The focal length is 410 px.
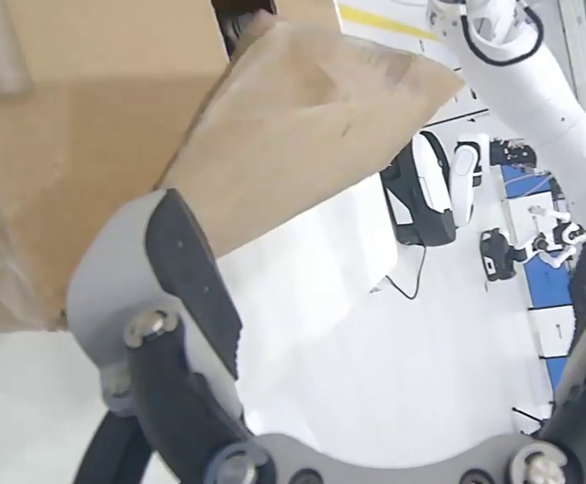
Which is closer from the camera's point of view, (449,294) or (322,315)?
(322,315)

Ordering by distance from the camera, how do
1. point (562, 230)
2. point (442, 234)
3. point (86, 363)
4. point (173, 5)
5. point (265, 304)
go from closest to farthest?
point (173, 5) < point (86, 363) < point (265, 304) < point (442, 234) < point (562, 230)

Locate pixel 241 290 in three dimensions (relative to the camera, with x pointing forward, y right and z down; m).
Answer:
(0.471, -0.053, 0.051)

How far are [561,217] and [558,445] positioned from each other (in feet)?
16.764

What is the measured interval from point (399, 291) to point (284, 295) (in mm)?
2044

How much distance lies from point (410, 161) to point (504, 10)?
5.992 feet

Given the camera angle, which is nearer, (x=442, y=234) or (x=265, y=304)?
(x=265, y=304)

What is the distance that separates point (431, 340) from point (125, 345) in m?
2.924

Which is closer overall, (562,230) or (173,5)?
(173,5)

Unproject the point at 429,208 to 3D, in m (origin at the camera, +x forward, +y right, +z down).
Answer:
(2.126, 0.726, -0.175)

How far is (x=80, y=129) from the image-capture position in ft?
0.538

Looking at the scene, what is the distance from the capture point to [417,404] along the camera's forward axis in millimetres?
2463

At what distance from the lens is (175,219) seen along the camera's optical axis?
0.352ft

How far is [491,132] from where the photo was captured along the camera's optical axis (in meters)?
2.741

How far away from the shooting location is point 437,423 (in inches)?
104.86

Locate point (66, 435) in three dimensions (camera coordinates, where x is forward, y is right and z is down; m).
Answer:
(0.307, -0.144, 0.124)

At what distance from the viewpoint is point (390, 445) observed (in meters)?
2.179

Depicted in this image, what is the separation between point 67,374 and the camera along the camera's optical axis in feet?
1.025

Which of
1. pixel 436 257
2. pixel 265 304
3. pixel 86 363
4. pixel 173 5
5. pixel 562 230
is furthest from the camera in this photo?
pixel 562 230

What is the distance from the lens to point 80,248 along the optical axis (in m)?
0.159

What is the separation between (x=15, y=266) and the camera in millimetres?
146

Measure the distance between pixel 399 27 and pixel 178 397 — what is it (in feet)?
11.900

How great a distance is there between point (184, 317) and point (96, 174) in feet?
0.332
